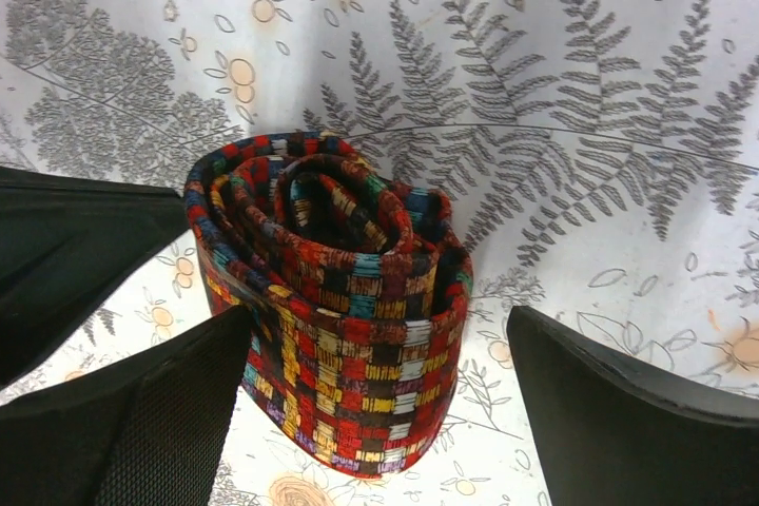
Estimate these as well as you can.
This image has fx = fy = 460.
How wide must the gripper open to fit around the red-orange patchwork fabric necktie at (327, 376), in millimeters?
My estimate is 67 millimeters.
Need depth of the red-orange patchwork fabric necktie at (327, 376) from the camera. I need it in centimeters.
The depth is 12.0 centimeters.
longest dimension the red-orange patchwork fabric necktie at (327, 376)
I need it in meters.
Somewhere around 0.119 meters.
